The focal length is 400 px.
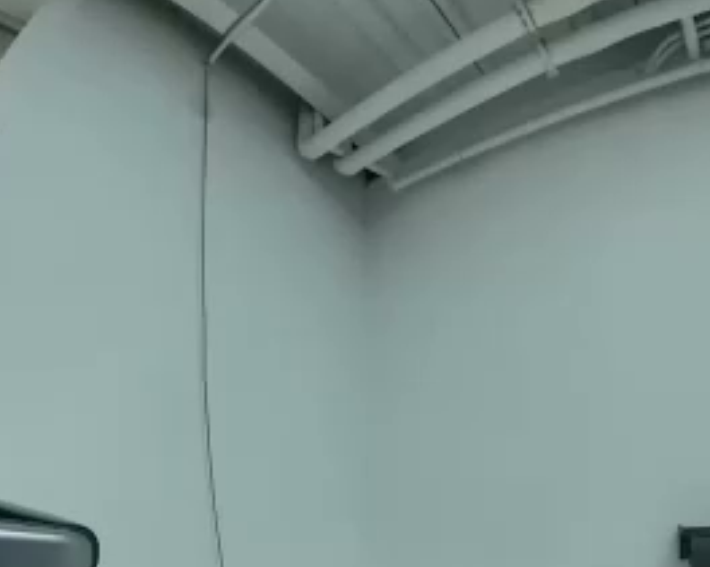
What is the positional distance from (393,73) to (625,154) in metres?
1.00

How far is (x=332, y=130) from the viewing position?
162.0 centimetres

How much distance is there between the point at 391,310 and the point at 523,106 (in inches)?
41.49

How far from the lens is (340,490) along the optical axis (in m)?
1.29

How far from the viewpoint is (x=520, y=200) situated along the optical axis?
5.096 feet

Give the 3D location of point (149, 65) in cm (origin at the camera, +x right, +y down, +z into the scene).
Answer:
(-66.9, -77.6, 126.8)

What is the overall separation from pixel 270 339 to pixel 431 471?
29.44 inches

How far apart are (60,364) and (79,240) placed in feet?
1.05

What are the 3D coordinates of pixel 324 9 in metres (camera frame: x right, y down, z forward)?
(-0.099, -1.107, 1.560)

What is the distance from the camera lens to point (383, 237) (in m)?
1.96

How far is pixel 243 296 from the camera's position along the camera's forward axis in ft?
4.10

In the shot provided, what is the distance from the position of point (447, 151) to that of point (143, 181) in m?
1.26

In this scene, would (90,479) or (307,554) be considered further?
(307,554)

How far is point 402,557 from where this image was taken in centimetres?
126.2

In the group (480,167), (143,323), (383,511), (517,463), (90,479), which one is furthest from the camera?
(480,167)

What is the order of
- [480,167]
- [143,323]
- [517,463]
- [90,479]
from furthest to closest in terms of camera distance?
[480,167], [517,463], [143,323], [90,479]

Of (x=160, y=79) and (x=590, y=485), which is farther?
(x=160, y=79)

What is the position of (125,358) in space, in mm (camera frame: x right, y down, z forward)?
(-558, 164, 882)

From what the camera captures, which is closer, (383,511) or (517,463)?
(517,463)

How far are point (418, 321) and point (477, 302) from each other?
257mm

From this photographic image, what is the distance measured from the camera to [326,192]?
183.3cm

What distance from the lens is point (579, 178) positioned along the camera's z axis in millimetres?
1428

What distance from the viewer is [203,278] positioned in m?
1.15
